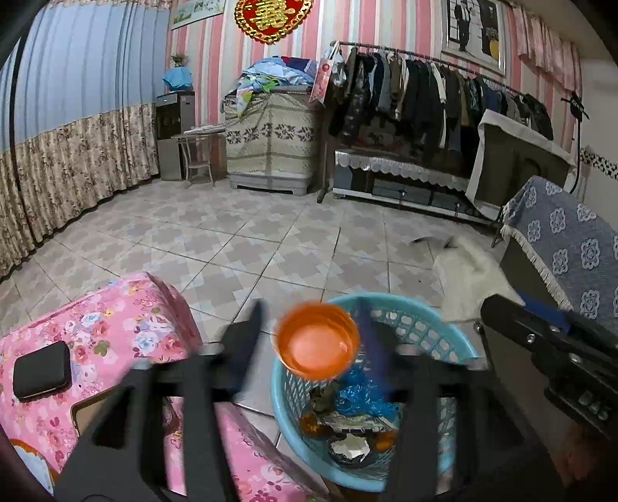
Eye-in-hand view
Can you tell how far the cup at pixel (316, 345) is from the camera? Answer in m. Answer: 0.10 m
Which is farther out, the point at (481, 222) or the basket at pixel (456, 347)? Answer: The point at (481, 222)
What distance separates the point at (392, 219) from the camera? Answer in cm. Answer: 171 cm
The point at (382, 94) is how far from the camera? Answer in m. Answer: 1.32 m
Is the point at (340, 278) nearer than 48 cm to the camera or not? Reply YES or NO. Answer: NO
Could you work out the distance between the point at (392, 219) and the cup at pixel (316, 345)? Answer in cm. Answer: 174 cm
